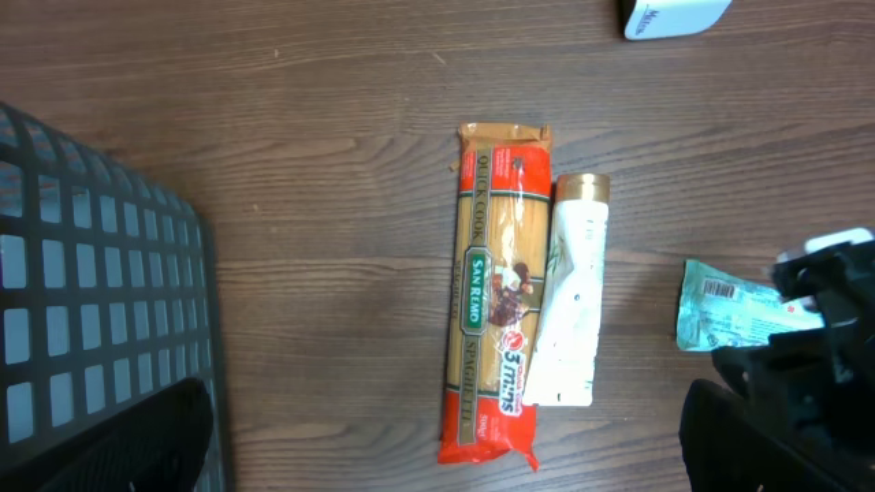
The lateral move that lines the hand up with the long packet at (499, 265) is 0.055 meters right.
From the lens, the long packet at (499, 265) is about 0.402 meters away.
